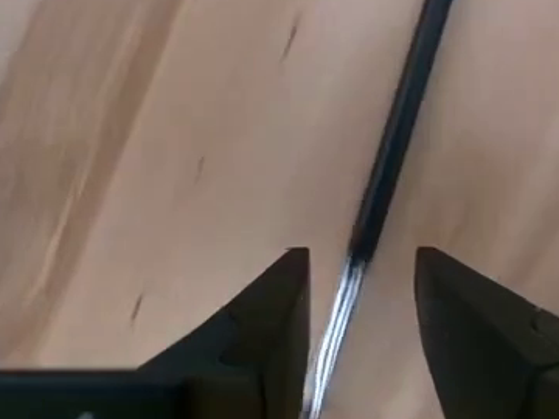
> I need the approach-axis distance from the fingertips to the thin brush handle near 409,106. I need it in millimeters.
Approx. 16 mm.
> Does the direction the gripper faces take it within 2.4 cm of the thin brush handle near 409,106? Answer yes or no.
No.
